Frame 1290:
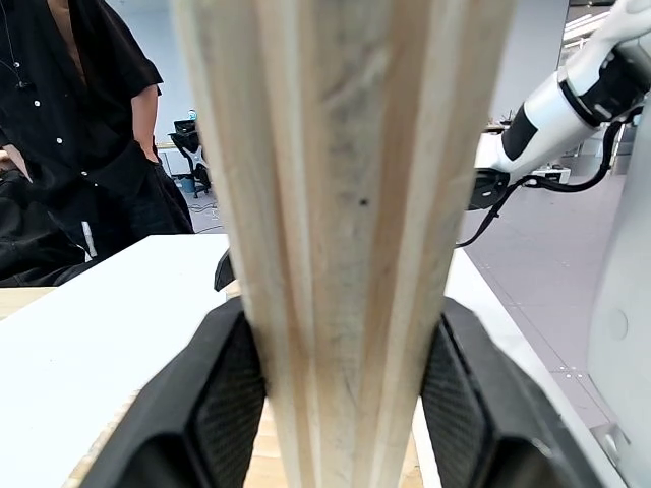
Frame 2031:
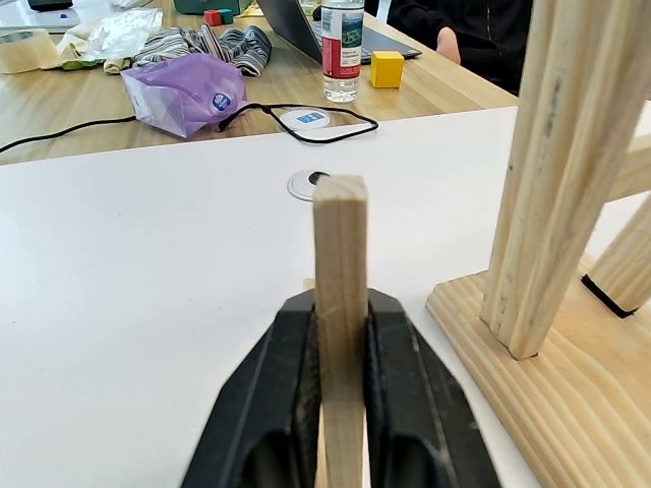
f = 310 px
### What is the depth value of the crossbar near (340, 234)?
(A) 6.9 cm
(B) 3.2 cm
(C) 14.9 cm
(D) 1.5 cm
(A)

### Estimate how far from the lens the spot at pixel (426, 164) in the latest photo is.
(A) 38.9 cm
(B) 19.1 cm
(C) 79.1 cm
(A)

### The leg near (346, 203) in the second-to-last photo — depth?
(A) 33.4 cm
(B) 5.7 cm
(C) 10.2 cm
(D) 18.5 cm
(B)

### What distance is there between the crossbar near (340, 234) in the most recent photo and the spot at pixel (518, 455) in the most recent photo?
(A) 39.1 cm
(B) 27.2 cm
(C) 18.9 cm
(C)

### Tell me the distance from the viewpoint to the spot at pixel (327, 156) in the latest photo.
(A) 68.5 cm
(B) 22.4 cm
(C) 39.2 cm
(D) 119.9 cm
(C)

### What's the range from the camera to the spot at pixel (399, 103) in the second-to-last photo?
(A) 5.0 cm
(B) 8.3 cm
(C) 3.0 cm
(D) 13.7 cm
(A)

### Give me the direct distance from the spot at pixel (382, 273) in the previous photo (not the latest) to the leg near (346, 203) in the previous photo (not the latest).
1.6 cm

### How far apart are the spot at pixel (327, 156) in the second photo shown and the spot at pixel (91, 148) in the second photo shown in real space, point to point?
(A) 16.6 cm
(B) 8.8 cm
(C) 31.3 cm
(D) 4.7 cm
(C)

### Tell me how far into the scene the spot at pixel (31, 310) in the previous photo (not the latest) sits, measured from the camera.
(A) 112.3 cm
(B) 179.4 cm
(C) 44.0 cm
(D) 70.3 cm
(C)

